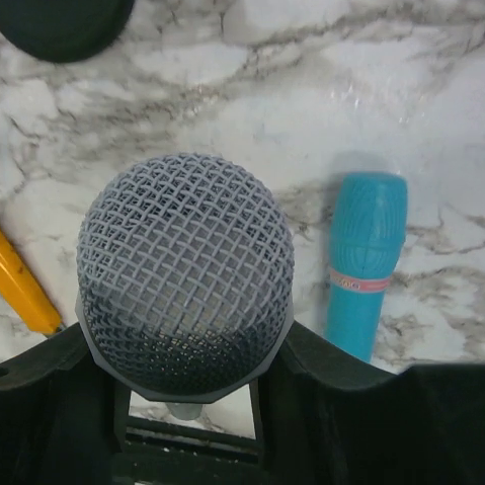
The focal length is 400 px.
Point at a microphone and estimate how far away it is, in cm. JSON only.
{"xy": [369, 222], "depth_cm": 23.0}
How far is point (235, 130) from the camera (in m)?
0.269
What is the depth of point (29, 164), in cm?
30.1
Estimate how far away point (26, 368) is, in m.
0.076
